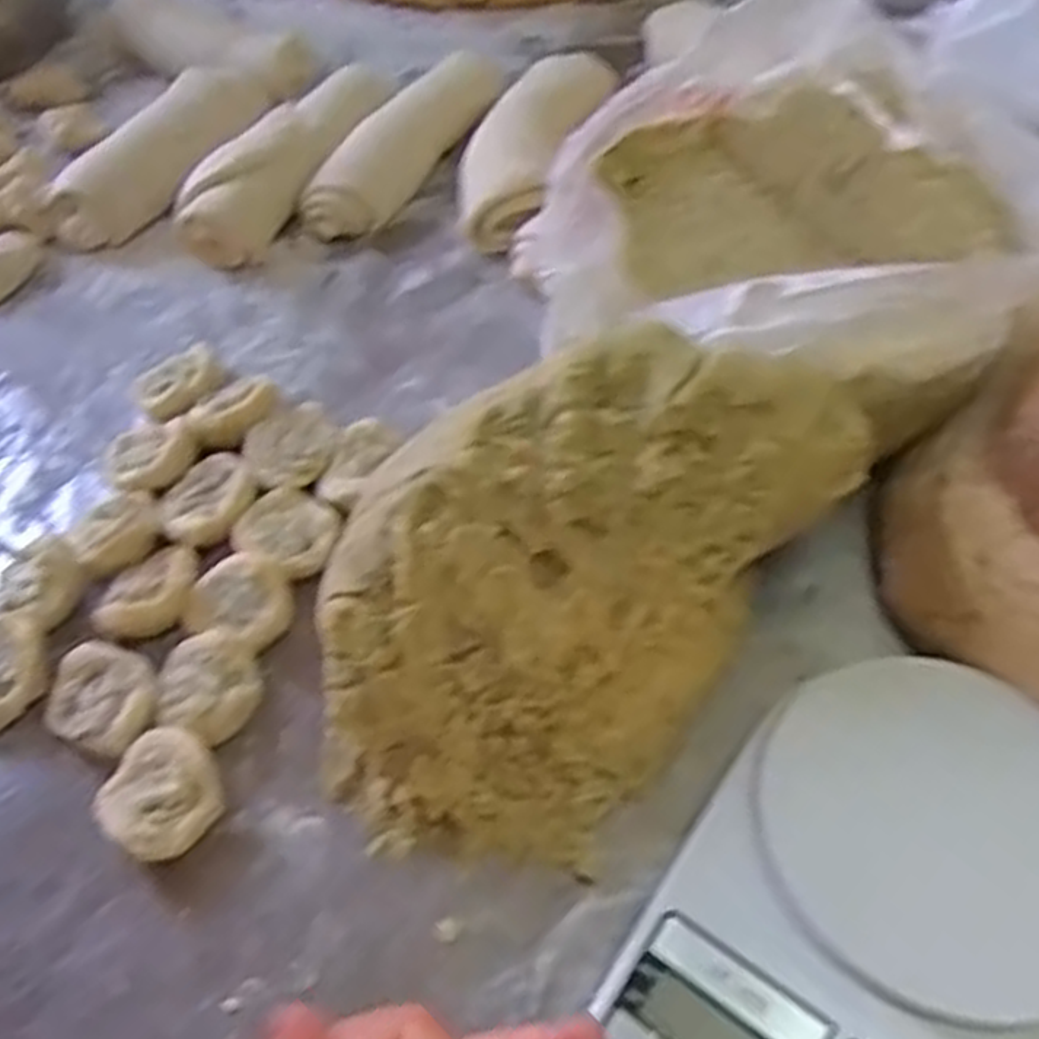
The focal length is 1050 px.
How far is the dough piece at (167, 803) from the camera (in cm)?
47.1
